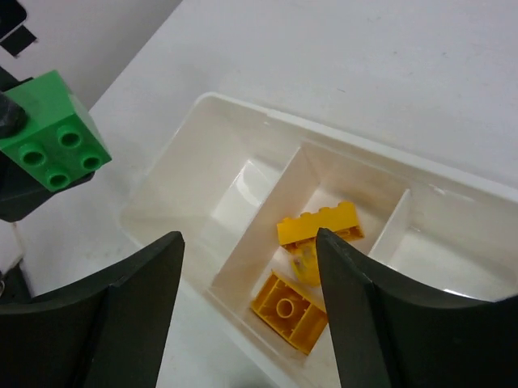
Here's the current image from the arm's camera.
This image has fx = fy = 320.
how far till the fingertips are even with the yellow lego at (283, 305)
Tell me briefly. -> 6mm from the fingertips.
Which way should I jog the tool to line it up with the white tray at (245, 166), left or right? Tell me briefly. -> The white tray? left.
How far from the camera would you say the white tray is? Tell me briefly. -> I'd estimate 347mm.
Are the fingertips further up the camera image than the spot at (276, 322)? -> Yes.
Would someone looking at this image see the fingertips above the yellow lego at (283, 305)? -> Yes.
